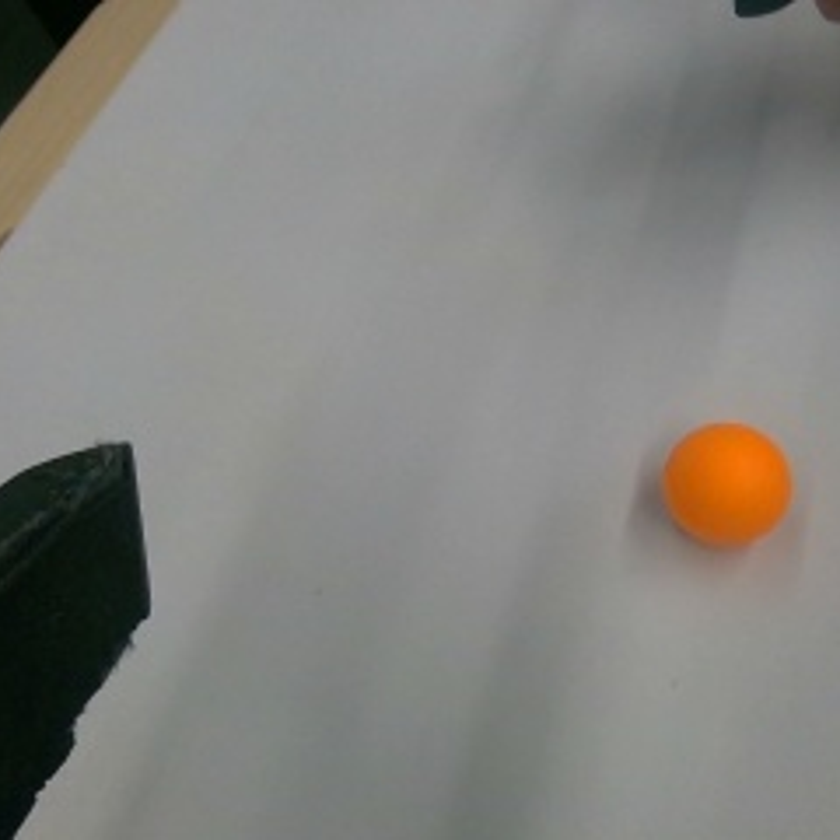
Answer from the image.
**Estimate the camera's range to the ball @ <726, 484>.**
23.9 centimeters

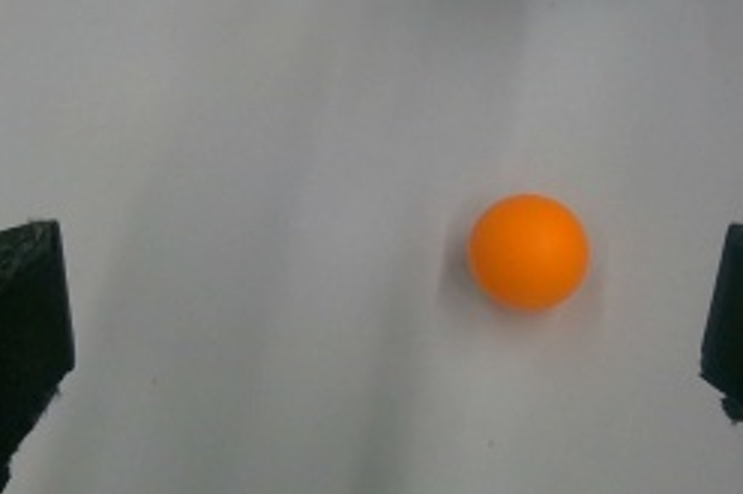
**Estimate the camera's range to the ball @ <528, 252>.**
21.4 centimeters

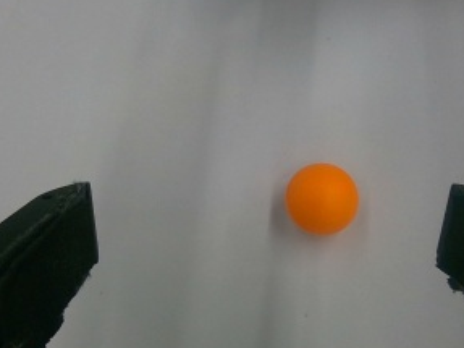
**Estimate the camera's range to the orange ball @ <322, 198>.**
18.6 centimeters

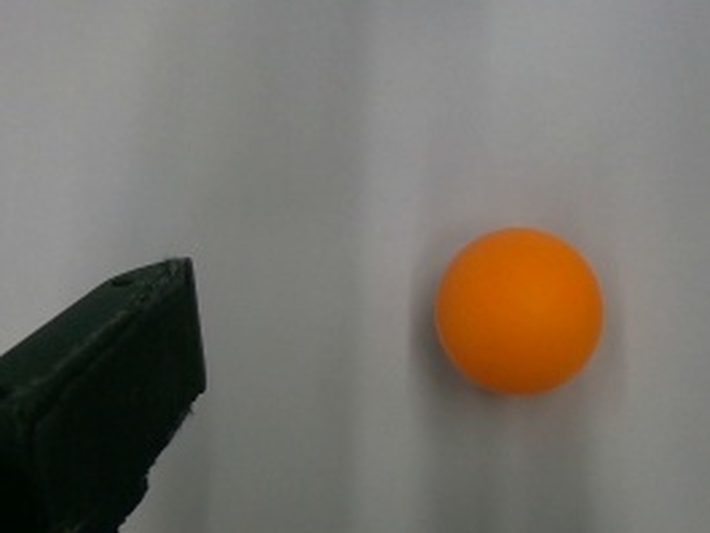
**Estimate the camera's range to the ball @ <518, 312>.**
13.1 centimeters

